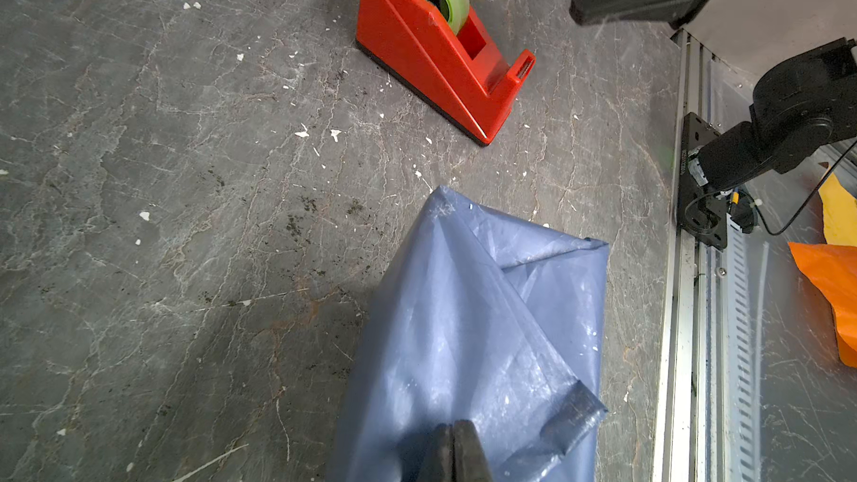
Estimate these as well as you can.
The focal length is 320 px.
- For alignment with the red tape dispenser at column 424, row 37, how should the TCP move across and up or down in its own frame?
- 2.3 cm to the left and 12.7 cm up
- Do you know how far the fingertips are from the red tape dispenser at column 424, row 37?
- 27.9 cm
